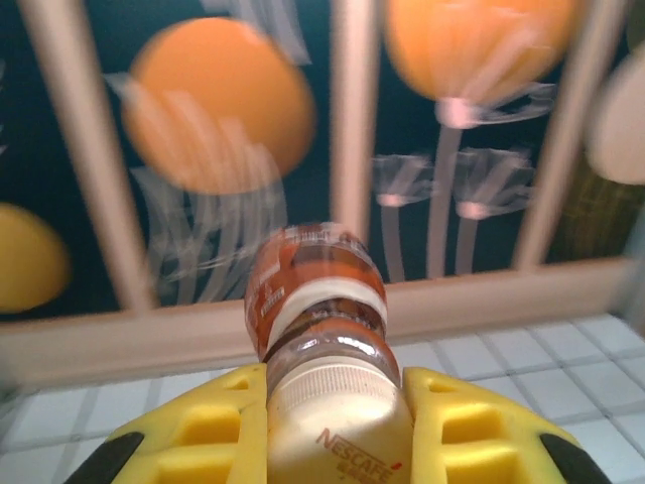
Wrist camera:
What's the camera's distance to the surface at 581,300?
Somewhere near 83.0 centimeters.
How far away does the surface at 324,180 sit from the point where this was shot?
Close to 60.1 centimeters.
By what amount is the surface at 414,300 deeper than the surface at 360,100?
20.1 centimeters behind.
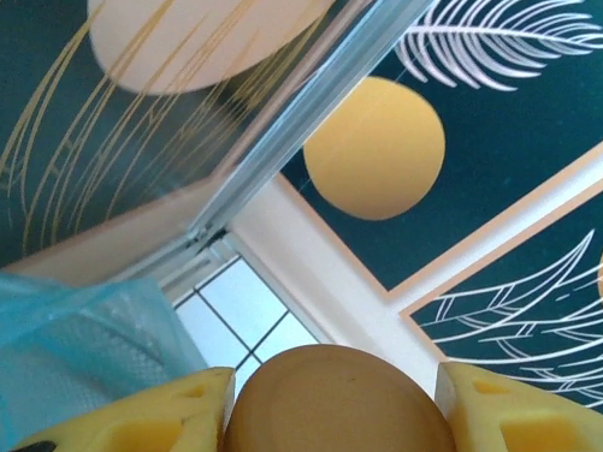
What's the camera's distance to the surface at 283,108?
Somewhere near 54.3 centimeters.
How far away does the surface at 420,428 sit from the point where this was shot?
Close to 7.8 centimeters.
By what amount is the surface at 522,335 deeper than the surface at 460,430?
50.4 centimeters behind.
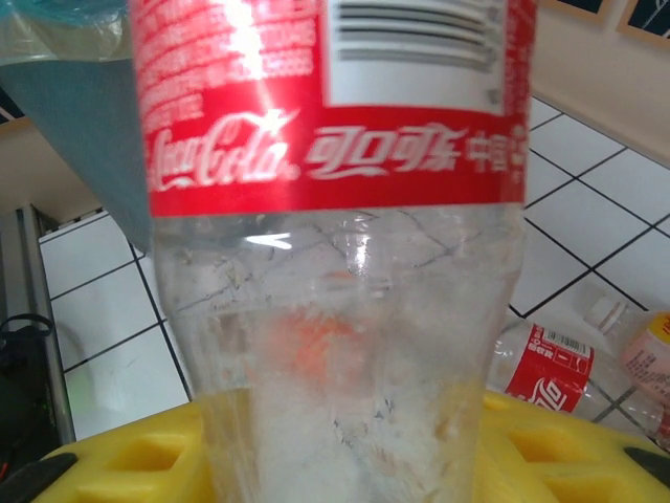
What's the camera's distance to the surface at 129,352?
Somewhere near 40.5 centimeters.
How far away does the surface at 62,445 sit from the point where this was shot?
Close to 35.0 centimeters.
By what amount is the surface at 65,228 deeper than the surface at 67,40?
28.7 centimeters behind.
